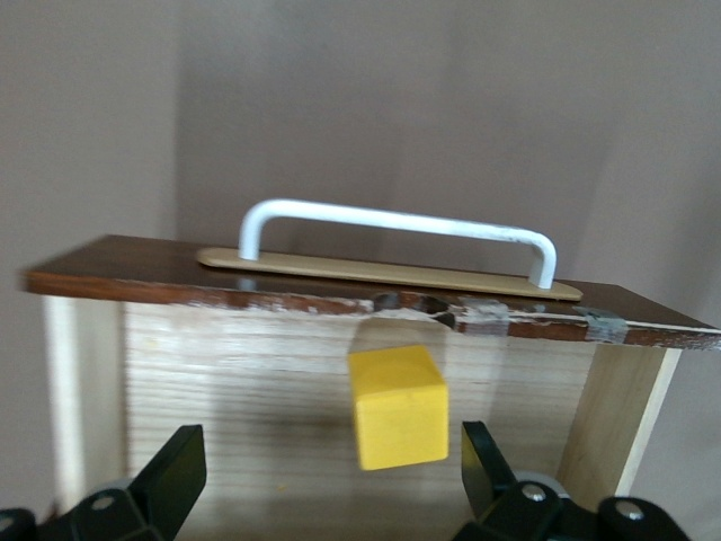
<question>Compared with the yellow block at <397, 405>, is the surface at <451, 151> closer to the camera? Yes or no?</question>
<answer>no</answer>
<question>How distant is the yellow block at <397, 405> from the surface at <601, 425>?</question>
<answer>about 151 millimetres</answer>
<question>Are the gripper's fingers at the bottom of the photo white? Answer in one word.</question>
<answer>No</answer>
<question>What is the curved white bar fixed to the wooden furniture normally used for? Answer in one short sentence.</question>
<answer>It is a handle for gripping and pulling something open.</answer>
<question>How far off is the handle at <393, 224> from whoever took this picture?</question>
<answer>about 215 millimetres</answer>
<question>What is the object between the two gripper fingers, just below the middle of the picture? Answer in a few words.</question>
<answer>A yellow block</answer>
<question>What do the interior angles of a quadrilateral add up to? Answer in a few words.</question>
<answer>360 degrees</answer>
